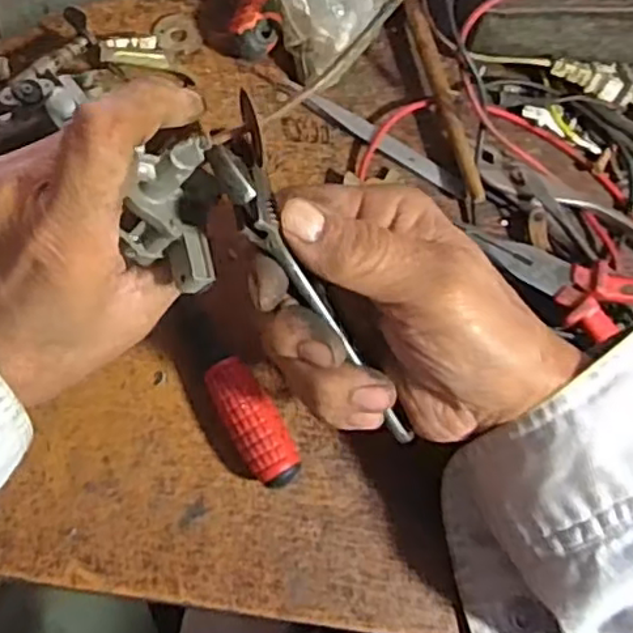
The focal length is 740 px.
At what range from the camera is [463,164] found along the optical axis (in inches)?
15.78

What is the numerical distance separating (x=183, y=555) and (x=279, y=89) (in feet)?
0.796

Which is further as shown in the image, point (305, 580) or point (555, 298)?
point (555, 298)

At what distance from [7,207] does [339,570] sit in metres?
0.212

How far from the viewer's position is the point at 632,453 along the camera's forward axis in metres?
0.290

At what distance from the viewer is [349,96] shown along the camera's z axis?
410 millimetres

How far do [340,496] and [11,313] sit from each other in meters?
0.176

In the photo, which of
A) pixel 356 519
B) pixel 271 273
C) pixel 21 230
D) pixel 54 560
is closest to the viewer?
pixel 21 230

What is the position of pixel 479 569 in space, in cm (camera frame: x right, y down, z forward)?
(6.7, 10.6, 35.2)

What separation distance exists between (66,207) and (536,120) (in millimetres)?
298

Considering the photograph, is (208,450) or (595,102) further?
(595,102)

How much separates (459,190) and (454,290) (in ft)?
0.521

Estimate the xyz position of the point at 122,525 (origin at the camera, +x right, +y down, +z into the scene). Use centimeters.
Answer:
(-8.5, 8.9, 33.0)

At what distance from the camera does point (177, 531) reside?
33.4 centimetres

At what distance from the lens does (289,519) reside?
346 millimetres

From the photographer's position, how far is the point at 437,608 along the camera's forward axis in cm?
35.0

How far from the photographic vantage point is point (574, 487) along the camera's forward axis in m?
0.294

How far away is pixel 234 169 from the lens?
9.75 inches

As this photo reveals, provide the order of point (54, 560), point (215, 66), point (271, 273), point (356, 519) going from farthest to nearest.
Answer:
1. point (215, 66)
2. point (356, 519)
3. point (54, 560)
4. point (271, 273)

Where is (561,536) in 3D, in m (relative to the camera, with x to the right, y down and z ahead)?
(0.087, 0.078, 0.301)

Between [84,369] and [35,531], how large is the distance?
89 millimetres

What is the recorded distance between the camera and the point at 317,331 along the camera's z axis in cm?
27.4

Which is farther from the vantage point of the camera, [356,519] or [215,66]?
[215,66]
